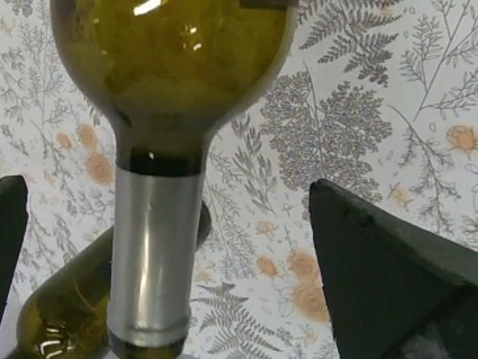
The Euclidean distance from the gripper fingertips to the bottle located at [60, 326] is 26.5 centimeters.
